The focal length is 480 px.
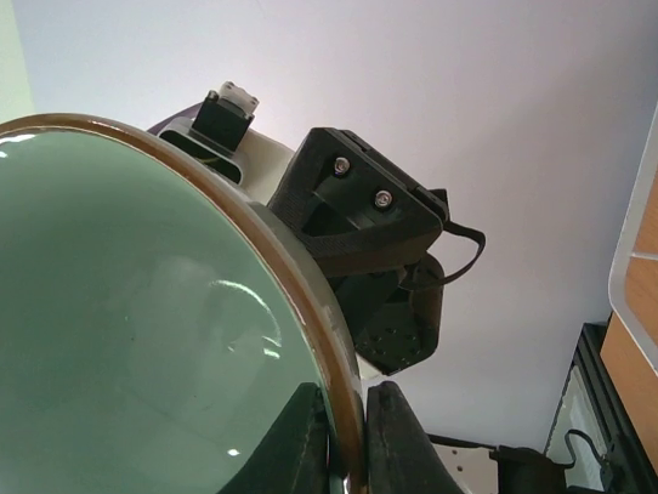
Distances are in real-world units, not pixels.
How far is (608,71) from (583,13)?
7.6 cm

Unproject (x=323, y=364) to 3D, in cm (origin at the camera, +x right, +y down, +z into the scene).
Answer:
(-0.1, 1.9, 7.8)

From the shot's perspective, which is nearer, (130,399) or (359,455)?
(359,455)

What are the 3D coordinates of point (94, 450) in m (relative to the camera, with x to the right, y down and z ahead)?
(-0.067, 0.058, 0.137)

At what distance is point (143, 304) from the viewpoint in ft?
0.446

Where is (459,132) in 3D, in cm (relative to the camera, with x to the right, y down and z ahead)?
(17.9, -15.6, 64.1)

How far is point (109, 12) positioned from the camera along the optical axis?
2.287 ft

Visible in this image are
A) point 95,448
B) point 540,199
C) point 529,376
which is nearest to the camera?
point 95,448

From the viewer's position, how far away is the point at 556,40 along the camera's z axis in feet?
1.856

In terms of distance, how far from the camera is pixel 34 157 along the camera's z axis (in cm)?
10.8

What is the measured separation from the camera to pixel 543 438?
2.661 feet

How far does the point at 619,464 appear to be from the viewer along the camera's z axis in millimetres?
503

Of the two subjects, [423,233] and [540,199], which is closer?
[423,233]

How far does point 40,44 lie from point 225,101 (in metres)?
0.706

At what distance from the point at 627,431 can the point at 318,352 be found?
0.579 m

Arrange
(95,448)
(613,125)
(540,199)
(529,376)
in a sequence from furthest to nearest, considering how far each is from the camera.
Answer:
(529,376), (540,199), (613,125), (95,448)

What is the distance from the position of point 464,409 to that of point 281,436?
843 mm

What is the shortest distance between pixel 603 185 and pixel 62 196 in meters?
0.667

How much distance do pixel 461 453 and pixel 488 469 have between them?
2.9cm

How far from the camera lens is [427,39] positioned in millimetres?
603

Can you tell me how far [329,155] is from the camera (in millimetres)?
184

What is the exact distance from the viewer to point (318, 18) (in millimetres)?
627

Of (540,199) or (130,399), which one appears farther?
(540,199)
